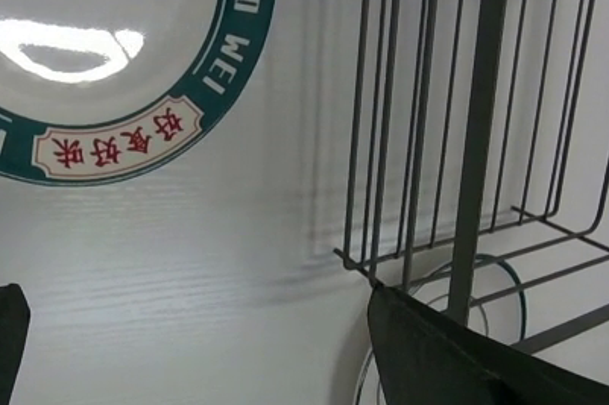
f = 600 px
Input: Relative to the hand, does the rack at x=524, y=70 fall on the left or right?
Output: Right
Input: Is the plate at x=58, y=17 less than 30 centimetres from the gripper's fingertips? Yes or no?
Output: Yes
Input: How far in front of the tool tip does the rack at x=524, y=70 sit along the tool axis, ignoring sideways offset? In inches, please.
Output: About 10.1 inches
